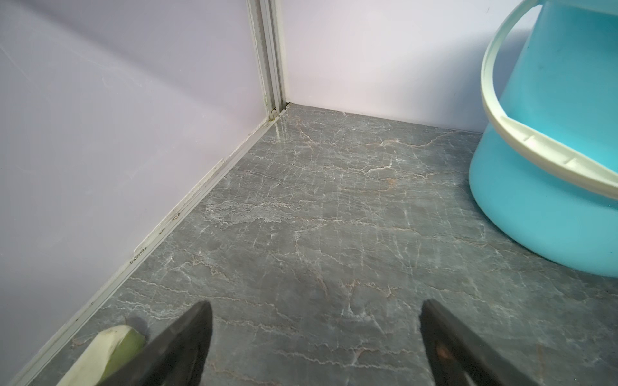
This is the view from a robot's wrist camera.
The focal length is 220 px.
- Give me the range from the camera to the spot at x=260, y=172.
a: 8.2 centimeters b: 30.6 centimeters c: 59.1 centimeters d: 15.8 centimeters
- b
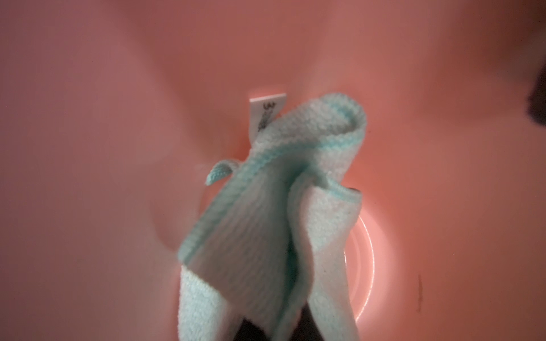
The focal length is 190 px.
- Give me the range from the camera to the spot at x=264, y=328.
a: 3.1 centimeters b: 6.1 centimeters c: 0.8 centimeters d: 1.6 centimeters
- b
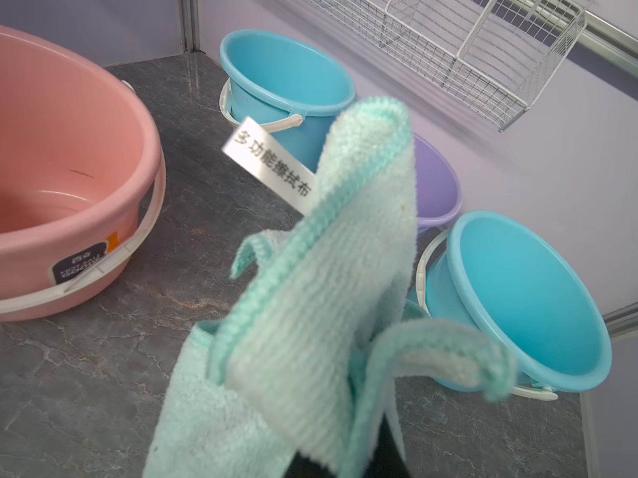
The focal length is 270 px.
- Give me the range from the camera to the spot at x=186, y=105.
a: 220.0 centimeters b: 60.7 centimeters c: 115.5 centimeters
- b
